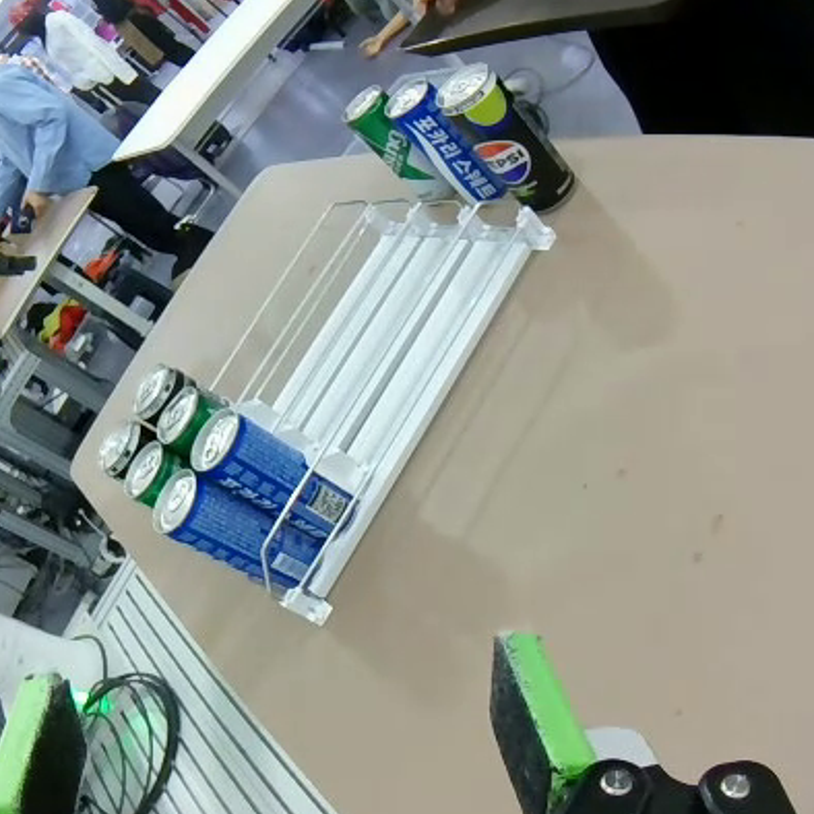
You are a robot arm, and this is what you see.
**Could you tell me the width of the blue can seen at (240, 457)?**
about 52 millimeters

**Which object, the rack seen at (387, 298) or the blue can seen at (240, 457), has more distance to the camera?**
the rack

